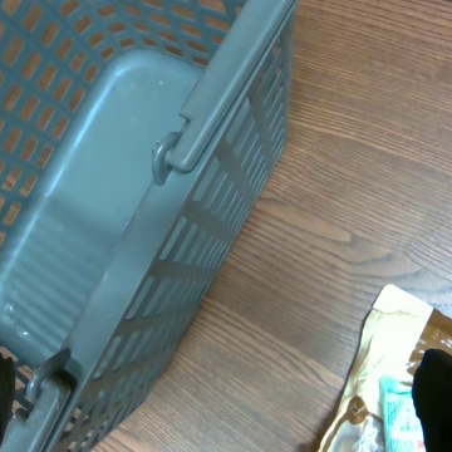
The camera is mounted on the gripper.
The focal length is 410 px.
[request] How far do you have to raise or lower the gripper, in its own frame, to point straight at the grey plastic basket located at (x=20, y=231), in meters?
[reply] Down: 0.138 m.
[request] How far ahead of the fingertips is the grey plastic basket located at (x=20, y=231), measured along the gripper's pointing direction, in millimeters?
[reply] 344 mm.
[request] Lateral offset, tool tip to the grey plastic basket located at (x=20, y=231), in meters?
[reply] Left: 0.208 m.
